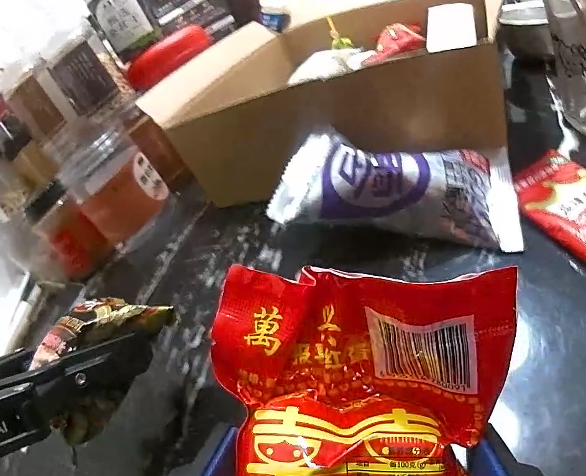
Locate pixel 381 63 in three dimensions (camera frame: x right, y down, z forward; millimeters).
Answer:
(41, -93, 181)

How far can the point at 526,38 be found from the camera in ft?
0.970

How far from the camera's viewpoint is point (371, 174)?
0.584 feet

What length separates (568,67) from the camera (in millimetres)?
182

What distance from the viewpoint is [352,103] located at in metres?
0.205

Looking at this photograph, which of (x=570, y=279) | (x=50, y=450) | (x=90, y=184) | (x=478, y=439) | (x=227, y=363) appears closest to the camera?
(x=478, y=439)

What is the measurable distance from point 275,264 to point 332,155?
0.259 ft

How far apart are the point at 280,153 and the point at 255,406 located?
18.5 cm

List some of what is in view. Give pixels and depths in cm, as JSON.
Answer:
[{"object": "white-and-purple packet", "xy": [394, 196], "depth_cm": 17.9}, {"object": "red snack packet", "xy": [363, 398], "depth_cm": 9.3}]

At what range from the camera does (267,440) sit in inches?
3.46

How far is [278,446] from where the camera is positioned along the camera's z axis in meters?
0.086

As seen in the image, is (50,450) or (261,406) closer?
(261,406)

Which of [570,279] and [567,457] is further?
[570,279]

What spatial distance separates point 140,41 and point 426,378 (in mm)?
419

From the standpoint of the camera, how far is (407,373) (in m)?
0.088

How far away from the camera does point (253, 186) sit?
0.291 m

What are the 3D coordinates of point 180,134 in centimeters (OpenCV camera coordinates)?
(-8.5, -8.0, 27.5)

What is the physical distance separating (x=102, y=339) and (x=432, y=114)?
199 mm
